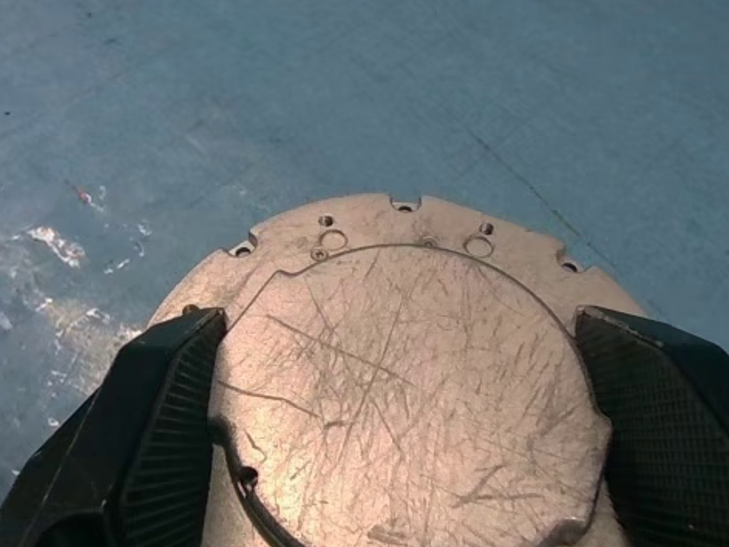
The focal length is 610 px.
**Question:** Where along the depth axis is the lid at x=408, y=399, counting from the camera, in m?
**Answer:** 0.090 m

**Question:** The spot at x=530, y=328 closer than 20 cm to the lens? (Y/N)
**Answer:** Y

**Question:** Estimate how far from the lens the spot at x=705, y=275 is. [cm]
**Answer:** 16.0 cm

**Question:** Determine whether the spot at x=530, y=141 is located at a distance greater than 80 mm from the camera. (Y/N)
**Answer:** Y

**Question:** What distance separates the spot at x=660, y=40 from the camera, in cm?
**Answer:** 21.3 cm

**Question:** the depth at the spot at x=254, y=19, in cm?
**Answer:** 20.9 cm

